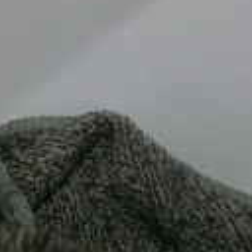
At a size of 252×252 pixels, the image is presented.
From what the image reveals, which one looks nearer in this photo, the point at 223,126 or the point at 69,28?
the point at 223,126

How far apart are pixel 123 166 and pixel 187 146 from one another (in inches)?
1.34

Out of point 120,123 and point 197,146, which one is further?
point 197,146

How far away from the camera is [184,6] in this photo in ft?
0.658

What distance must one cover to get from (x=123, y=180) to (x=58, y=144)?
0.075 ft

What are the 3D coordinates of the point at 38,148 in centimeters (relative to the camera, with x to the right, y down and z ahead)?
(-2.7, 0.7, 13.2)

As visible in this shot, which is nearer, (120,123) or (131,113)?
(120,123)

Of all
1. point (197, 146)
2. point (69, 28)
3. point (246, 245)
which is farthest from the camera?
point (69, 28)

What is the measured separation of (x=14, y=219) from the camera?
96 mm

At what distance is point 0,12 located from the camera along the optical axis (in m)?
0.205

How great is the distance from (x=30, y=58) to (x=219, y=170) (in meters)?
0.095

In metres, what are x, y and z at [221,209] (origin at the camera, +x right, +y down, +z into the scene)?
(0.028, 0.024, 0.127)

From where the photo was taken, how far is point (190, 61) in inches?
7.09

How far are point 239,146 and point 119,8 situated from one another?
0.296ft

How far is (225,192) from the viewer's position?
0.445ft

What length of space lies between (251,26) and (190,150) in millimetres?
72

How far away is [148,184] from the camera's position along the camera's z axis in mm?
127

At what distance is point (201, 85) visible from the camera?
0.172 m

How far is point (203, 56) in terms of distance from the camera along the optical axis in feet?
0.596

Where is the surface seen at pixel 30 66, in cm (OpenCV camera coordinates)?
(-4.2, -2.6, 18.4)

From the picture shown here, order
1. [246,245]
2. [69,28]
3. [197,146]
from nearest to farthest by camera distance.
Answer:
[246,245] < [197,146] < [69,28]

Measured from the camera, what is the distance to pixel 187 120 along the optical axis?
163 millimetres

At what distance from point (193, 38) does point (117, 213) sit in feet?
0.303
